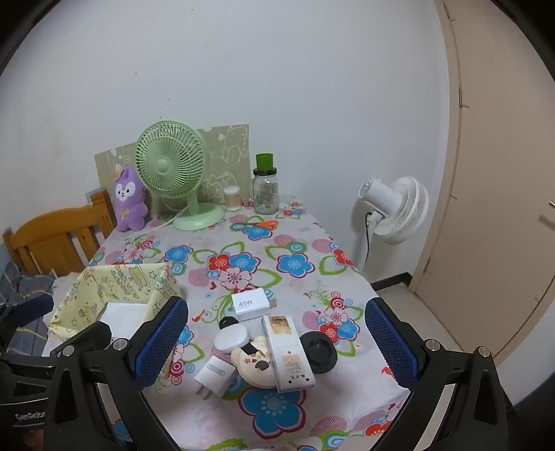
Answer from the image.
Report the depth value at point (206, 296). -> 37.3 cm.
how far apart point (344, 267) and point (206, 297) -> 28.7 cm.
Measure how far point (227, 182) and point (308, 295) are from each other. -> 52.1 cm.
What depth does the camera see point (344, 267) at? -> 43.6 cm.
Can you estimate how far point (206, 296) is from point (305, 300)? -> 18.1 cm.
